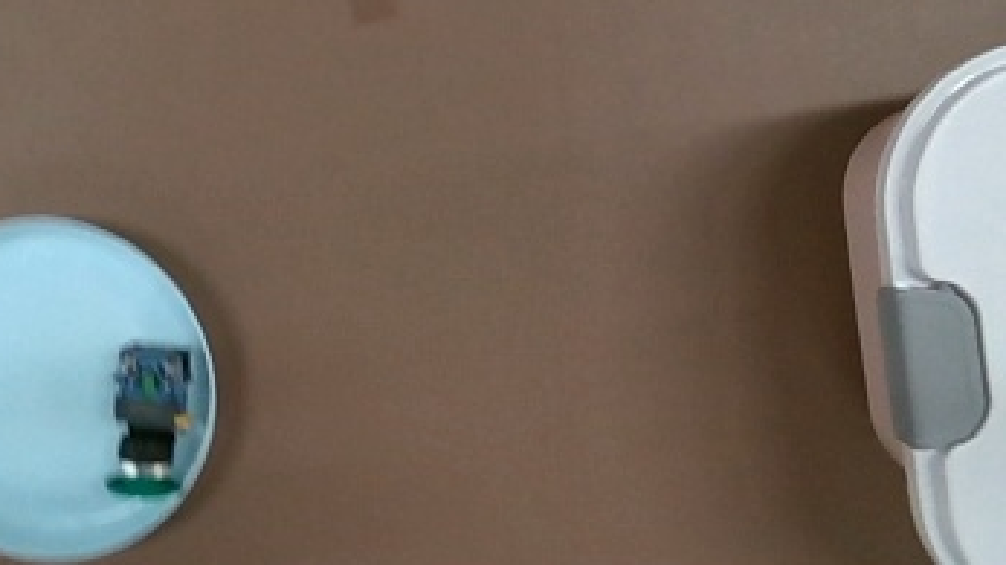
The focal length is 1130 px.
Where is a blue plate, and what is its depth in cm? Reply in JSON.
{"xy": [7, 334], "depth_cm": 61.4}
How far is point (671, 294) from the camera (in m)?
0.594
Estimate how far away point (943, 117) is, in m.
0.432
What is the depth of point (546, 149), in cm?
59.3
